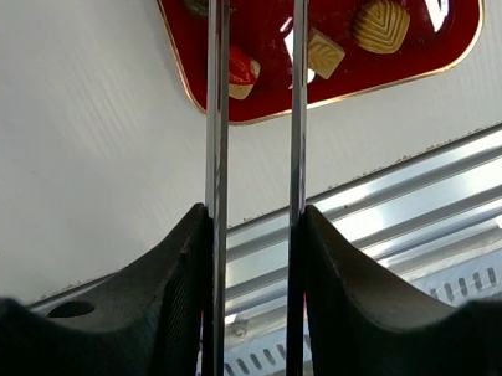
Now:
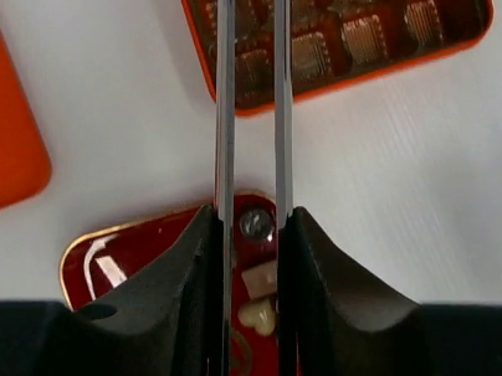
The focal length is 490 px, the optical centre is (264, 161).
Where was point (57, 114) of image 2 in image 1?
out of view
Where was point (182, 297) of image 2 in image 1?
on the gripper
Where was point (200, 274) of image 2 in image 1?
on the gripper
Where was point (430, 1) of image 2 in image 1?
out of view
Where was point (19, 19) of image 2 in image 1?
out of view
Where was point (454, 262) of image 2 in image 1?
out of view
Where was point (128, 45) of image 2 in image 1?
out of view
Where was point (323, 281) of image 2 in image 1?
on the gripper
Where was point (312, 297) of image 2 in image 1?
on the gripper
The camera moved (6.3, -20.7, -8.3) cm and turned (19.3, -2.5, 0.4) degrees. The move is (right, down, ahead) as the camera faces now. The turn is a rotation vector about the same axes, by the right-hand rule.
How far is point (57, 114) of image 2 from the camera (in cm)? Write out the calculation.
In image 1: out of view, so can't triangulate
Estimated depth ≈ 35.4 cm
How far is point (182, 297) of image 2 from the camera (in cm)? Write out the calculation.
In image 1: it moves with the camera, so can't triangulate
Estimated depth ≈ 8.2 cm
